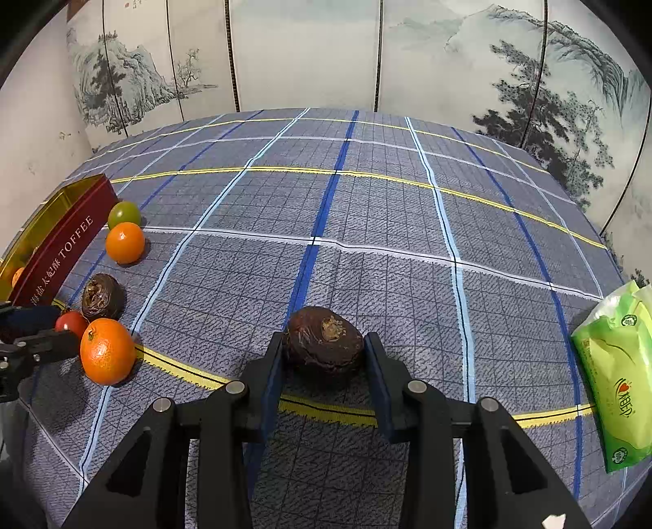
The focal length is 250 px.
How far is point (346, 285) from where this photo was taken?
153mm

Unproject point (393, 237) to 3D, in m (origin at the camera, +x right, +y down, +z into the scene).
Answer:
(0.051, -0.030, 0.181)

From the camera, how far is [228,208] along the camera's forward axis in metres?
0.208

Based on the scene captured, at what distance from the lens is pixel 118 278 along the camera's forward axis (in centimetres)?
15.7

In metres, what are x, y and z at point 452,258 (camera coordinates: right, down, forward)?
(0.094, -0.013, 0.167)

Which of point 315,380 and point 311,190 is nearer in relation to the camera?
point 315,380

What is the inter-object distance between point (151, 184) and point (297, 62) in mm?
668

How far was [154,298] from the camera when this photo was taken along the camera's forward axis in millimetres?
146

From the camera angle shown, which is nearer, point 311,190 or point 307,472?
point 307,472

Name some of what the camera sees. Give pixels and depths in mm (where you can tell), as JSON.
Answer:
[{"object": "dark brown wrinkled fruit", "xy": [322, 338], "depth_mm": 103}, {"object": "painted folding screen", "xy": [310, 53]}, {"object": "green tissue pack", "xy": [617, 374]}]

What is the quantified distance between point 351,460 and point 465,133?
56.0cm

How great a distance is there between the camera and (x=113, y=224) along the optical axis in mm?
167

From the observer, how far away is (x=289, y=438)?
0.314 feet

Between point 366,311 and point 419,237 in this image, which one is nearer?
point 366,311

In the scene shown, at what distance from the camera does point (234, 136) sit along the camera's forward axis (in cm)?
34.3

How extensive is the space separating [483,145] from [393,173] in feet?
0.968

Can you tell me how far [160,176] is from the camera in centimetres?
27.0

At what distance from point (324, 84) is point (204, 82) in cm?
52.3
